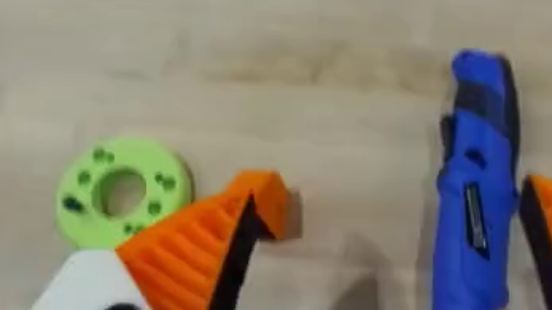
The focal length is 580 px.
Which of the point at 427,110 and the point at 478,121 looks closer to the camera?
the point at 478,121

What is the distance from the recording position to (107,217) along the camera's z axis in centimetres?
42.7

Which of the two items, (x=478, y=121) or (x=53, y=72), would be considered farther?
(x=53, y=72)

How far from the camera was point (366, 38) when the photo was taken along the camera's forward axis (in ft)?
1.528

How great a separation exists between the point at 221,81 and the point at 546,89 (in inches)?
9.96

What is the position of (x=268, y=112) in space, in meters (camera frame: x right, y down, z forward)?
(-0.005, -0.033, 0.454)

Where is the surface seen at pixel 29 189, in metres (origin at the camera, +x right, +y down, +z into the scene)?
(-0.177, 0.026, 0.464)

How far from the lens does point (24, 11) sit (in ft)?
1.755

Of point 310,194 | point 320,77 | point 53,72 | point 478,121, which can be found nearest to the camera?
point 478,121

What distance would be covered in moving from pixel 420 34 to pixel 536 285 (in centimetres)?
21.6

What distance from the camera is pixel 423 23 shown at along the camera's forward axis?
46.3cm

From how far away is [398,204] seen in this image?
0.406 meters

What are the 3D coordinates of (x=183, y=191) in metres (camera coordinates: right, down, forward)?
(-0.063, 0.026, 0.423)

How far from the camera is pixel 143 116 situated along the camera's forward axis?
0.472 m

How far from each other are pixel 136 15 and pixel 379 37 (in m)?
0.205

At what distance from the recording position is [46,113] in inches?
19.24

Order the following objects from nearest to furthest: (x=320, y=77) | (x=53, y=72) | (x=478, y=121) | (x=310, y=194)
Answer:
1. (x=478, y=121)
2. (x=310, y=194)
3. (x=320, y=77)
4. (x=53, y=72)

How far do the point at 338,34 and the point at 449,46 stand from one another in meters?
0.091

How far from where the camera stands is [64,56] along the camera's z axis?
509 millimetres

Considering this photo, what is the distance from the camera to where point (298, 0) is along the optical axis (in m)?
0.493

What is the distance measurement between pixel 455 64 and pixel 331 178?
124 mm

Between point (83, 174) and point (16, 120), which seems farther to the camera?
point (16, 120)

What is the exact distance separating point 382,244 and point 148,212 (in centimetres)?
16.2
